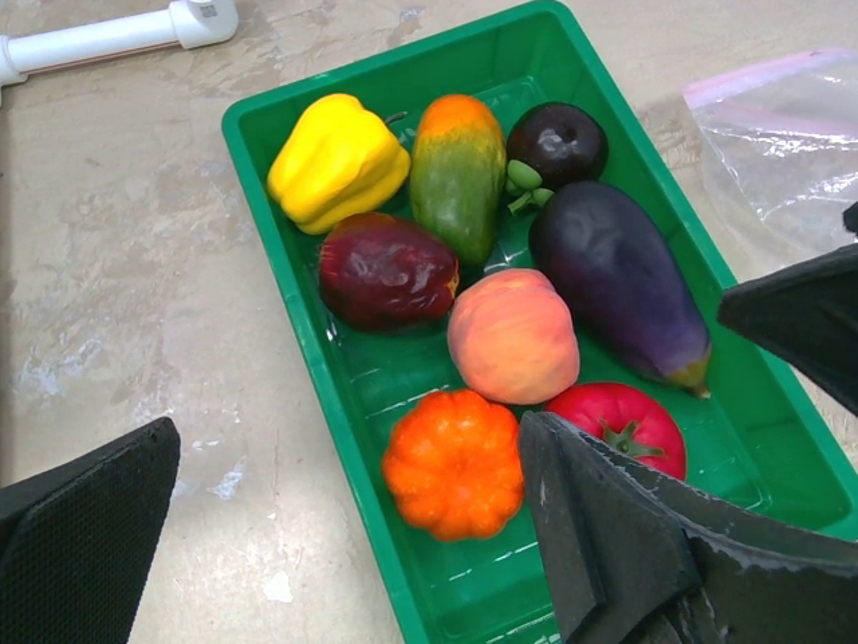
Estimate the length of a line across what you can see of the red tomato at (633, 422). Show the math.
Physical size: about 6.6 cm
Edges: (570, 388), (684, 451)
Size in the image = sqrt((684 - 570)^2 + (451 - 388)^2) = 130 px
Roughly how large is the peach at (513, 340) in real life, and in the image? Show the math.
Physical size: about 7.8 cm
Edges: (481, 279), (546, 401)
Size in the image = sqrt((546 - 481)^2 + (401 - 279)^2) = 138 px
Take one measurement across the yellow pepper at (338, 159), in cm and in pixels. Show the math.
Physical size: about 8.4 cm
Edges: (281, 207), (385, 122)
Size in the image = sqrt((385 - 281)^2 + (207 - 122)^2) = 134 px
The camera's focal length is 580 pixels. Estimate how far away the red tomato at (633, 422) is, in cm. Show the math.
Distance from the camera = focal length * physical size / size in the image = 580 * 6.6 / 130 = 29.4 cm
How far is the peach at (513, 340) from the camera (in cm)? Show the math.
Distance from the camera = focal length * physical size / size in the image = 580 * 7.8 / 138 = 32.8 cm
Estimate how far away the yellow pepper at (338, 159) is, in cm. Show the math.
Distance from the camera = focal length * physical size / size in the image = 580 * 8.4 / 134 = 36.4 cm
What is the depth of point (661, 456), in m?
0.297
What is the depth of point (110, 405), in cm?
38.1
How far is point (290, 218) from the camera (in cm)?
37.5
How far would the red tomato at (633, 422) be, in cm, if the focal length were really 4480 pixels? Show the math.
Distance from the camera = focal length * physical size / size in the image = 4480 * 6.6 / 130 = 227.4 cm
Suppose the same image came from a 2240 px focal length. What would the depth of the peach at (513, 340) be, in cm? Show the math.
Distance from the camera = focal length * physical size / size in the image = 2240 * 7.8 / 138 = 126.6 cm
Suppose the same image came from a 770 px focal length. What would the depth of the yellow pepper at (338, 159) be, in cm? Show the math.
Distance from the camera = focal length * physical size / size in the image = 770 * 8.4 / 134 = 48.3 cm
